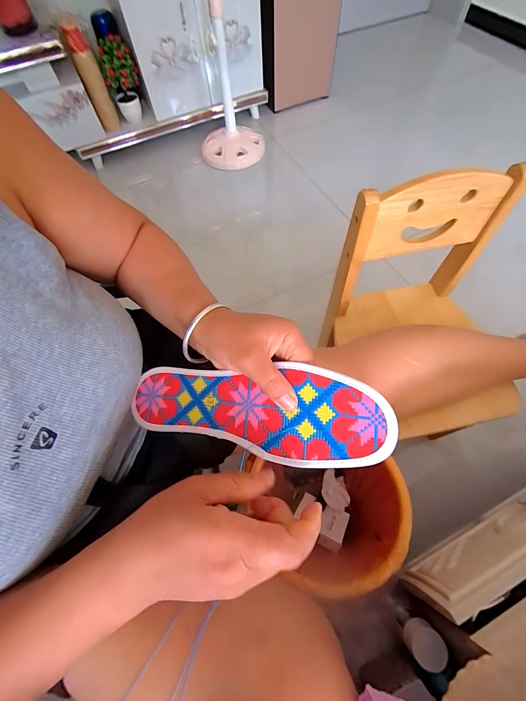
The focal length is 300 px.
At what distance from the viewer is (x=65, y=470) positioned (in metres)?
0.237

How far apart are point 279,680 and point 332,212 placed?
1.372 meters

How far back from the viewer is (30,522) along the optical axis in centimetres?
21.8

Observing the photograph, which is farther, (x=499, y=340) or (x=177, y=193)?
(x=177, y=193)

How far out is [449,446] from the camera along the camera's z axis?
102.1 cm

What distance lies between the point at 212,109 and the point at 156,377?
4.644 ft

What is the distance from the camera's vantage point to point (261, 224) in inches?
59.06

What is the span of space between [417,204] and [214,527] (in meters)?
0.467

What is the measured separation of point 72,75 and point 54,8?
0.533ft

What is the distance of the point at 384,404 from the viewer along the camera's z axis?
0.224m

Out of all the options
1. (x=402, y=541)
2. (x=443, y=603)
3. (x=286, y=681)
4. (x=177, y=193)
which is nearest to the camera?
(x=286, y=681)

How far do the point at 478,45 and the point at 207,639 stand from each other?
107.37 inches

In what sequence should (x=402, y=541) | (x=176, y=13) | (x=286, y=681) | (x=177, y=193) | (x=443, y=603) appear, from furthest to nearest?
(x=177, y=193), (x=176, y=13), (x=402, y=541), (x=443, y=603), (x=286, y=681)

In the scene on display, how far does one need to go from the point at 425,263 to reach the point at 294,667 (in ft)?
3.176

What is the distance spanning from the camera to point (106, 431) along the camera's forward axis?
0.869 ft

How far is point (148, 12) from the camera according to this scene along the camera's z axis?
1.000 meters

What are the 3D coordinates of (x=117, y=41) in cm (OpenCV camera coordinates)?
(-51.8, -110.2, 106.0)

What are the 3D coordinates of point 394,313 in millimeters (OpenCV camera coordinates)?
(257, -73, 583)

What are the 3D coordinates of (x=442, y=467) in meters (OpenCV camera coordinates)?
(0.610, 0.398, 1.011)

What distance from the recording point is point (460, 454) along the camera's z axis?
3.244 feet

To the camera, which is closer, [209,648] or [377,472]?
[209,648]

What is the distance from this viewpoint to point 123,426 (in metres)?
0.334

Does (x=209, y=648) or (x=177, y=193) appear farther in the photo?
(x=177, y=193)
